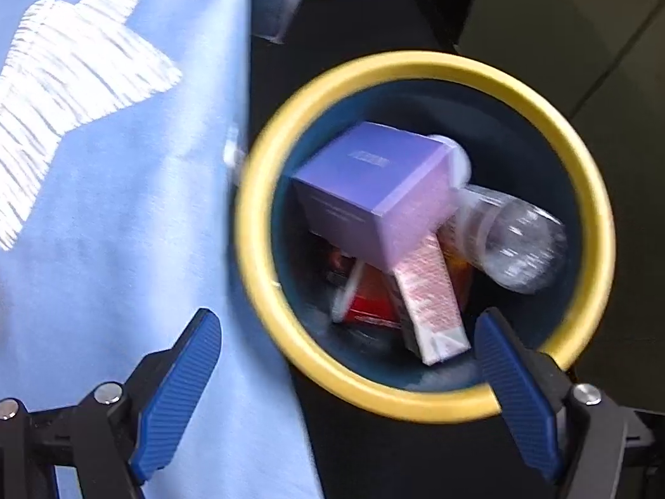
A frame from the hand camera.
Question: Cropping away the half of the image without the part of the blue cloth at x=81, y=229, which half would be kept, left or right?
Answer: left

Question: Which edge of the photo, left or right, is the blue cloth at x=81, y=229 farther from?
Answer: right

